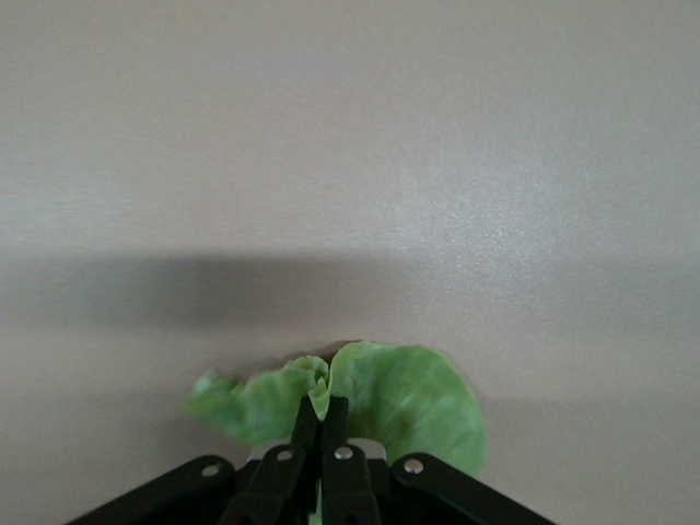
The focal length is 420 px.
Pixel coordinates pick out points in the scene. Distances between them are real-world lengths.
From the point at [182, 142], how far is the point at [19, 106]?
It comes to 6.8cm.
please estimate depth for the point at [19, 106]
Looks like 17.1cm.
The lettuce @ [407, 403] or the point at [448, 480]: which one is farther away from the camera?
The lettuce @ [407, 403], it's more distant.
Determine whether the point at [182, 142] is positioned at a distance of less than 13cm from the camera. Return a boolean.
false
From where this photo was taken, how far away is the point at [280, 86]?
Close to 17.0cm.
